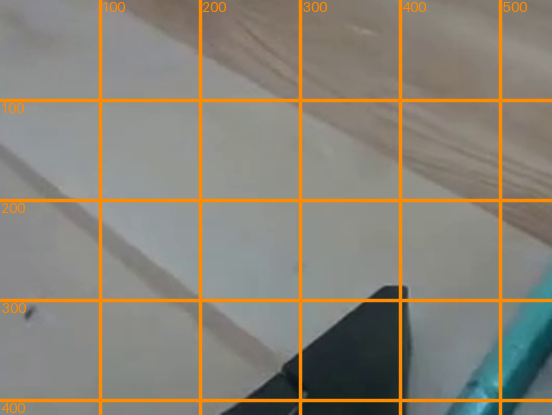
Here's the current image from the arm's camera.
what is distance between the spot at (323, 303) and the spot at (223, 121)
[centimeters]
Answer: 4.5
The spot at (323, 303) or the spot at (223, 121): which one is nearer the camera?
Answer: spot at (323, 303)
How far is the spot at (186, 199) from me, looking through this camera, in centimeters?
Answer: 12.6
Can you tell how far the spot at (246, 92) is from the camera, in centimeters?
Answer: 13.8
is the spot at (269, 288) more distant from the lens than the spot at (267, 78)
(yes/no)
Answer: No.
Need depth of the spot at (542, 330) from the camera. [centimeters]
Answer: 9.4
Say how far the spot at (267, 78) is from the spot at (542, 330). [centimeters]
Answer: 7.4
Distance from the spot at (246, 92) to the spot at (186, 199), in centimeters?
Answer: 2.6
